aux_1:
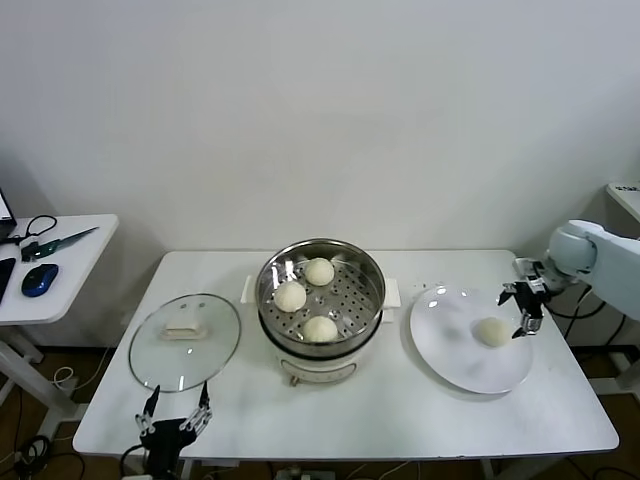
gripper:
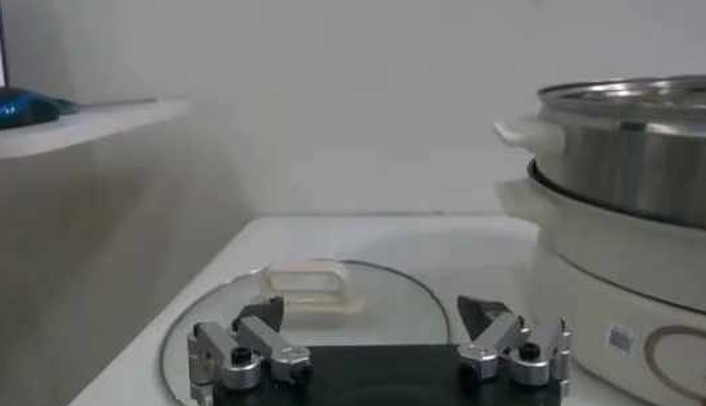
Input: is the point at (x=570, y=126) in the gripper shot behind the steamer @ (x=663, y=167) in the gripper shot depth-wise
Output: yes
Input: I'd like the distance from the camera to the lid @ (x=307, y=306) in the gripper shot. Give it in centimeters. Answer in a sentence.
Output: The lid @ (x=307, y=306) in the gripper shot has a depth from the camera of 42.1 centimetres.
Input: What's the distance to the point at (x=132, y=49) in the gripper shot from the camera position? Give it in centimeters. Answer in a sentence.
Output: The distance from the camera to the point at (x=132, y=49) in the gripper shot is 69.1 centimetres.
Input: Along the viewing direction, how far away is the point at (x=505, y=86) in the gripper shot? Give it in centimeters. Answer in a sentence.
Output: Seen from the camera, the point at (x=505, y=86) in the gripper shot lies at a depth of 65.0 centimetres.
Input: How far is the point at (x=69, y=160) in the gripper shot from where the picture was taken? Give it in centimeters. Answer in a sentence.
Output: The distance from the camera to the point at (x=69, y=160) in the gripper shot comes out to 76.1 centimetres.
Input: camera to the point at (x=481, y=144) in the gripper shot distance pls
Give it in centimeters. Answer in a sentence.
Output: The camera sees the point at (x=481, y=144) in the gripper shot at a depth of 68.2 centimetres.
